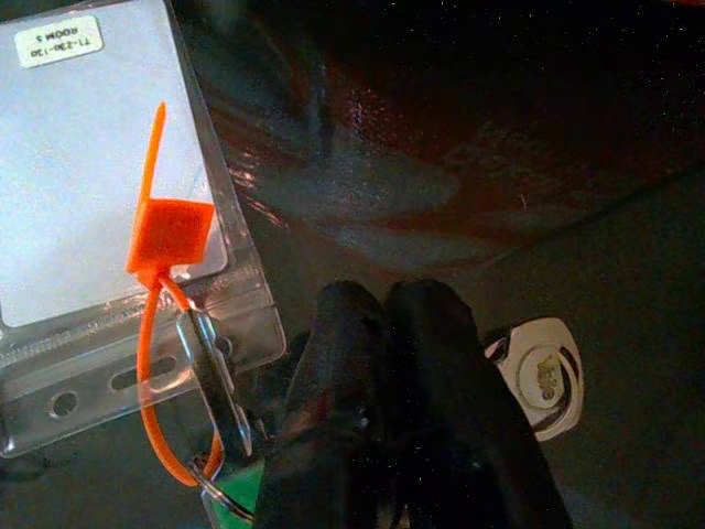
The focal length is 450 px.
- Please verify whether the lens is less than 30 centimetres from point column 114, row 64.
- Yep.
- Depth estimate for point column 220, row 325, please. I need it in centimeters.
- 10.8 centimetres.
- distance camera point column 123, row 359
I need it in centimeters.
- 10.7 centimetres.
